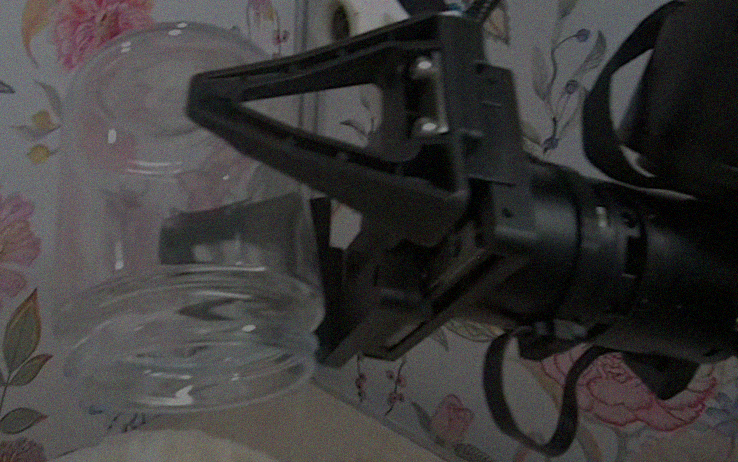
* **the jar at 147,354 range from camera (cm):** 17.5
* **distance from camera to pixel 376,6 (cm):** 24.9
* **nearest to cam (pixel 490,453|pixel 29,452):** pixel 29,452
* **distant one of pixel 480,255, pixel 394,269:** pixel 394,269
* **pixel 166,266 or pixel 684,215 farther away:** pixel 684,215
